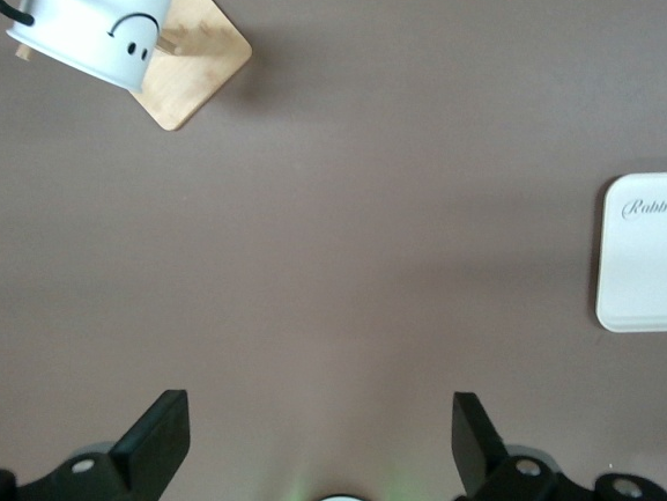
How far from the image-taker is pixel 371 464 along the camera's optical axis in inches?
27.58

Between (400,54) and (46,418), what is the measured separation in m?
0.766

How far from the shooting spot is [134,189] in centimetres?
63.6

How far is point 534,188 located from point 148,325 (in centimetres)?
58.8

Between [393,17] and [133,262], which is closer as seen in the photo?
[393,17]

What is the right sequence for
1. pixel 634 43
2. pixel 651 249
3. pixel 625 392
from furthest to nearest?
pixel 625 392 > pixel 651 249 > pixel 634 43

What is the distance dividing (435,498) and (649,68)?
68.7 centimetres

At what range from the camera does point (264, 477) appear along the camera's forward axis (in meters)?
0.721

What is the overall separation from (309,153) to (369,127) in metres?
0.087

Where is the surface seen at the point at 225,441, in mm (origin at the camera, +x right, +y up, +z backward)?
(-169, -300, -711)

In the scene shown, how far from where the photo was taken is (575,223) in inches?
23.57

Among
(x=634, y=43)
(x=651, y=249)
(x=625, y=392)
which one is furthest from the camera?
(x=625, y=392)

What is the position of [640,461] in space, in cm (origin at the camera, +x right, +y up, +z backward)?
(47.0, -32.2, -66.5)

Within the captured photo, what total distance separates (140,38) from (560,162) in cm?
51.1

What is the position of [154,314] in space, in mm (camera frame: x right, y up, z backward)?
(-266, -94, -674)

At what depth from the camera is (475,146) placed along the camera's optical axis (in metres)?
0.587

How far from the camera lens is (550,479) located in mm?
100

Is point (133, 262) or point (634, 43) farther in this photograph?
point (133, 262)

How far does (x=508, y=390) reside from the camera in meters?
0.657

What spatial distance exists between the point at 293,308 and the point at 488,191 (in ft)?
1.048

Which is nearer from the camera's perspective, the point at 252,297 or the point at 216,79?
the point at 216,79

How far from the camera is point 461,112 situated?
57.9 cm

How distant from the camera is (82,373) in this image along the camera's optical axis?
0.704 meters
